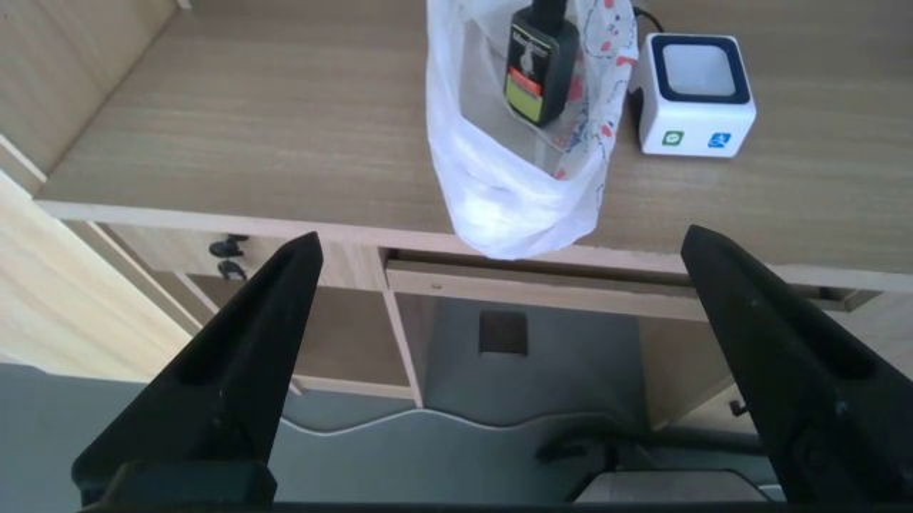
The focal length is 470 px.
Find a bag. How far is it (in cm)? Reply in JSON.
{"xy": [507, 193], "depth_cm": 33.3}
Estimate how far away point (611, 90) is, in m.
0.393
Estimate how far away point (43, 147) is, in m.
0.454
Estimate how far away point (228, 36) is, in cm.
58.0
